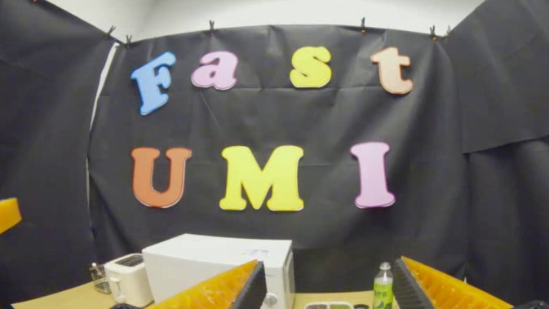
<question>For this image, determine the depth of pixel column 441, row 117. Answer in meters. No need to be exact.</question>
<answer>about 0.93m</answer>
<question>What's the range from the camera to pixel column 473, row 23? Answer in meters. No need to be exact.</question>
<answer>about 0.80m</answer>
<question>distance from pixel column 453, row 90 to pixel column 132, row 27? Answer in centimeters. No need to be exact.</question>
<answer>about 231cm</answer>
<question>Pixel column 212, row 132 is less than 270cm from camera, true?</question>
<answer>yes</answer>
